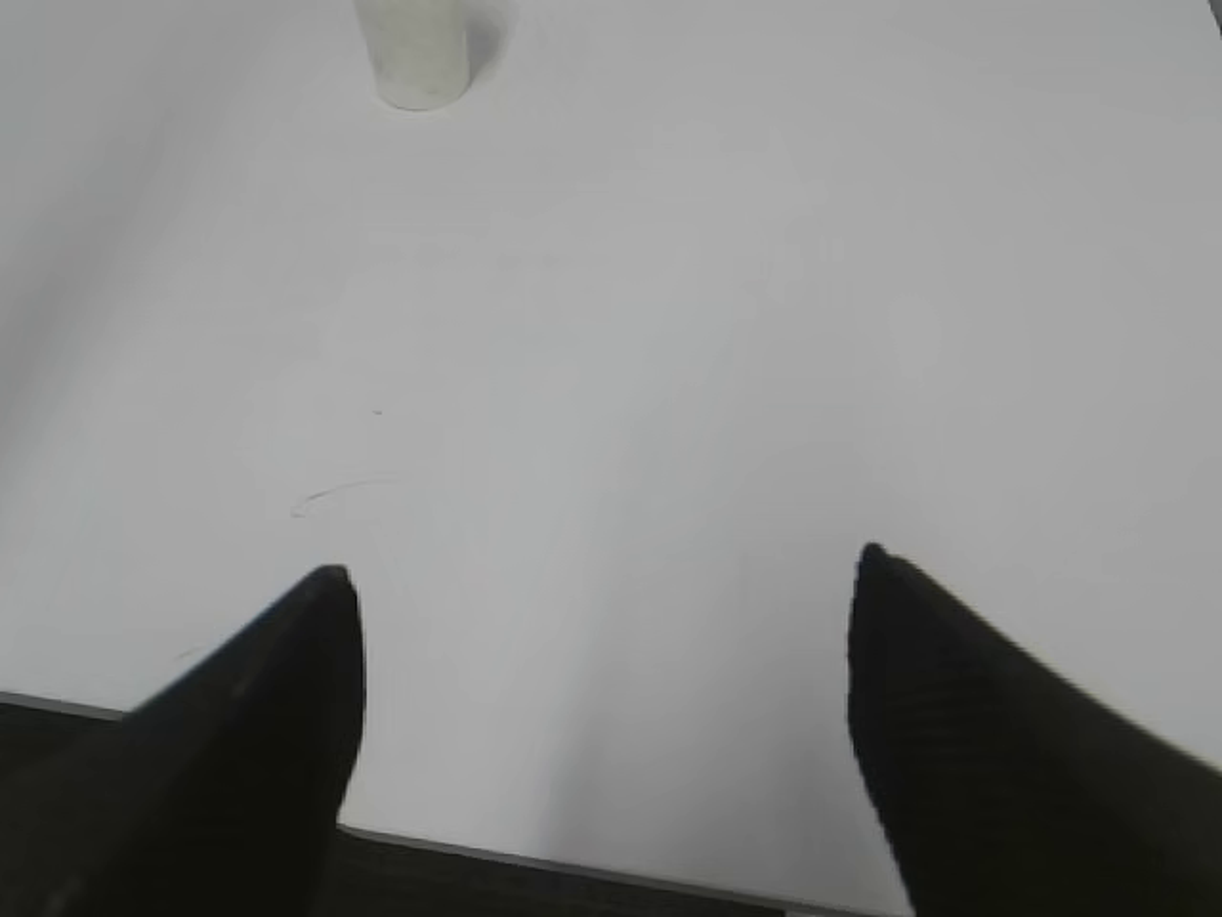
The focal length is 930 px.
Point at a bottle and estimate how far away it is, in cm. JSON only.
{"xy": [413, 37], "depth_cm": 48.9}
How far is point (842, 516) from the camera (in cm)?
37.7
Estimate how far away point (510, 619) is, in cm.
34.9
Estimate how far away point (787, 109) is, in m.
0.53
